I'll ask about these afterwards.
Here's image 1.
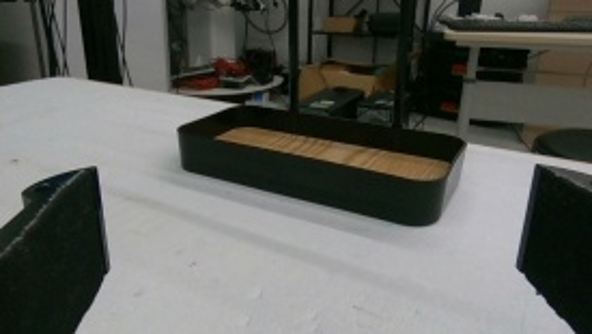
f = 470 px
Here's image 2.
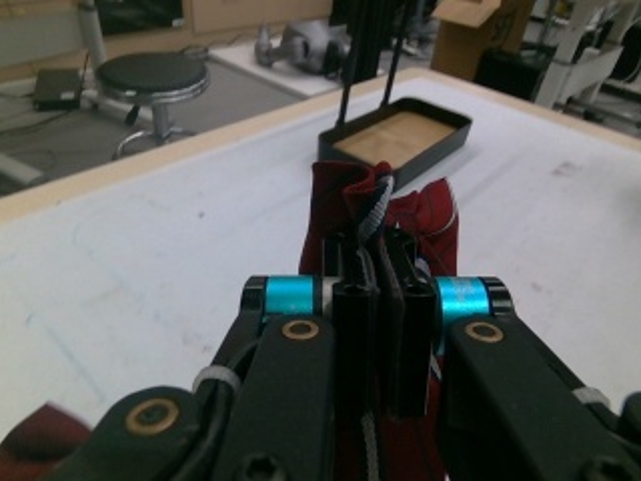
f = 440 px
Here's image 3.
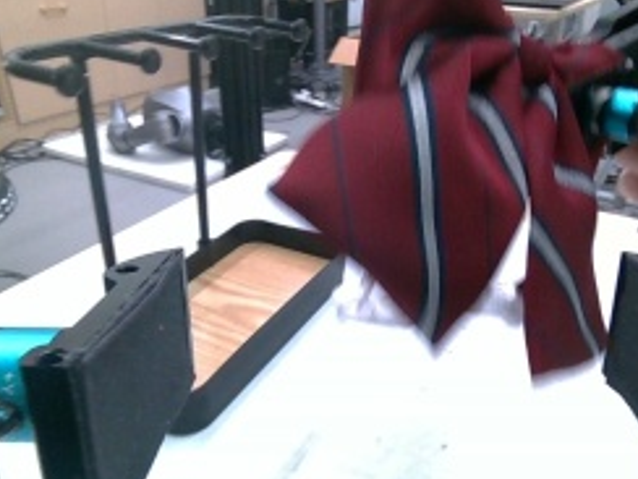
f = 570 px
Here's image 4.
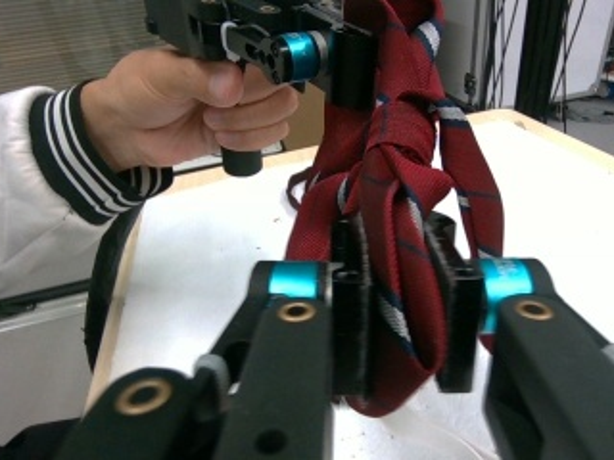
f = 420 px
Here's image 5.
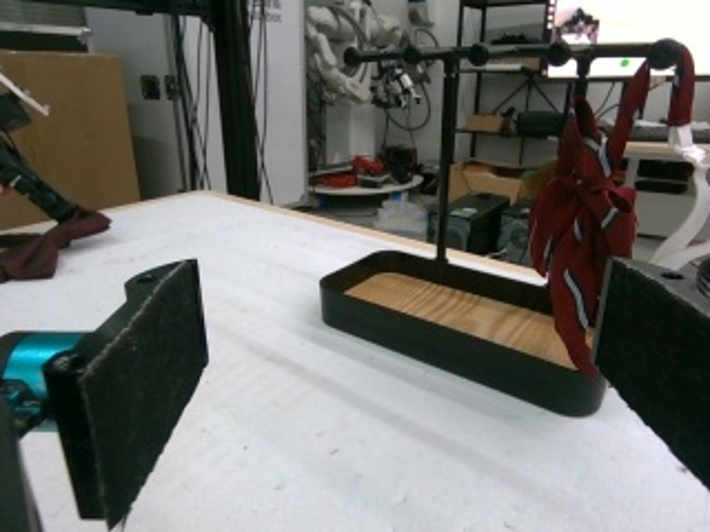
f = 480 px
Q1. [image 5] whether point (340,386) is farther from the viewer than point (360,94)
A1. No.

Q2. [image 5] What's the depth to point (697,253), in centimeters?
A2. 23.0

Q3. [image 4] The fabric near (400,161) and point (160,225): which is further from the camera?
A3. point (160,225)

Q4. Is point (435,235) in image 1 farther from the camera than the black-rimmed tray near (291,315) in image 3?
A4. No.

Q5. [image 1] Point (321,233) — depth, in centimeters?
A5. 27.0

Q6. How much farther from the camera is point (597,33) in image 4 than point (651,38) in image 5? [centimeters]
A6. 51.8

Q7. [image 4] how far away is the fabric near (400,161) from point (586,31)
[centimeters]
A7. 247.7

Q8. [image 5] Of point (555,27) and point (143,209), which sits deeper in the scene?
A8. point (555,27)

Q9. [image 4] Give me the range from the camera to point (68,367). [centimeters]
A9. 139.8

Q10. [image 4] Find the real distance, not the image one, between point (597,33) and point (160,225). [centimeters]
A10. 238.1

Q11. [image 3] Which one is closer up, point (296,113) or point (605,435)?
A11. point (605,435)

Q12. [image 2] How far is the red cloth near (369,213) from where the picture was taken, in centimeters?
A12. 9.8

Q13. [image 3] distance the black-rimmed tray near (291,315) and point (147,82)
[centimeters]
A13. 295.5

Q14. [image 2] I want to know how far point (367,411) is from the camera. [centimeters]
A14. 8.4

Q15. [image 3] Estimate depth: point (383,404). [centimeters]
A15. 32.7

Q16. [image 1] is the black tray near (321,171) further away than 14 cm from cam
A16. Yes.

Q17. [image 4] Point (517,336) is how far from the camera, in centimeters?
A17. 6.1

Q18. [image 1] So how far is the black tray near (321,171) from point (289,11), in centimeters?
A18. 14.8

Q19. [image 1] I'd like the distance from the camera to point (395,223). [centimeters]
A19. 28.3

